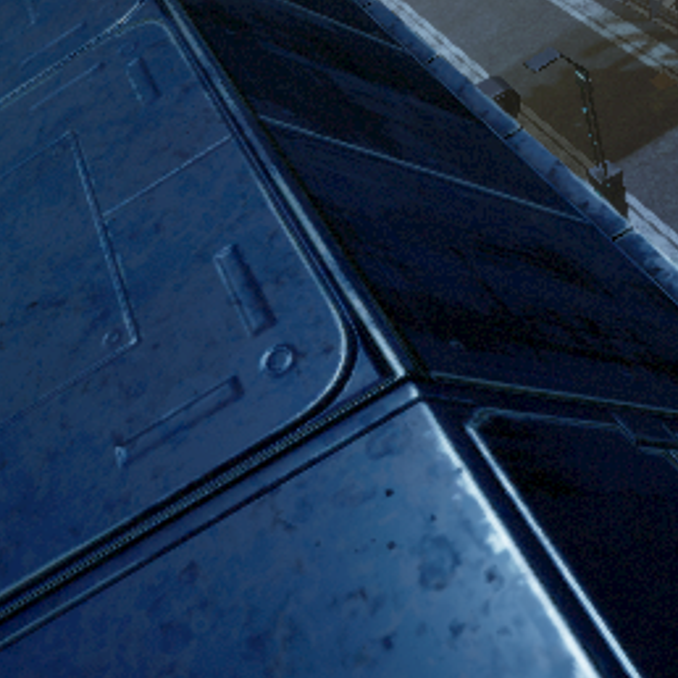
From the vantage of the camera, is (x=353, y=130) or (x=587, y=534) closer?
(x=587, y=534)

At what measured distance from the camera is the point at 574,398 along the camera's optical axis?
3.68 ft

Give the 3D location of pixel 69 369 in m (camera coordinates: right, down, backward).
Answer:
(-0.39, 0.04, -1.18)

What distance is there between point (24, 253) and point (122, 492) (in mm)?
578

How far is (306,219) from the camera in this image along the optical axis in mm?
1172

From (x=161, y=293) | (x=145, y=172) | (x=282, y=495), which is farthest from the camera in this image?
(x=145, y=172)

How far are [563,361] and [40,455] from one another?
73cm

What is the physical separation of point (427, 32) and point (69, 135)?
2628 centimetres

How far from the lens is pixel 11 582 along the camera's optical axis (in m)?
0.99

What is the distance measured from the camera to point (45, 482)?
107cm

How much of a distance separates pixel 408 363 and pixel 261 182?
0.44 m

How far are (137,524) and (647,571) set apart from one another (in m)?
0.55

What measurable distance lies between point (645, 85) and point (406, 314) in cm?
2235

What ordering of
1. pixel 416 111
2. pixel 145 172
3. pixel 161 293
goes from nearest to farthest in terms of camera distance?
1. pixel 161 293
2. pixel 145 172
3. pixel 416 111

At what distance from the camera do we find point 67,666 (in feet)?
2.93

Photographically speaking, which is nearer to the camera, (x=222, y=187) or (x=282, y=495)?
(x=282, y=495)

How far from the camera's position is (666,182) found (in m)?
19.2

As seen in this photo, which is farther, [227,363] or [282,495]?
[227,363]

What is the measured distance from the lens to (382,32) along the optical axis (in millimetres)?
2619

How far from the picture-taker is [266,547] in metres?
0.89

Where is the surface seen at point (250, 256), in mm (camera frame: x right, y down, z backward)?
(-128, -116, -1171)

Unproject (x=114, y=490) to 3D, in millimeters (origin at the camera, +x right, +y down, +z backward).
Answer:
(-279, 185, -1015)

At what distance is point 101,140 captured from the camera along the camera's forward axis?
152 centimetres
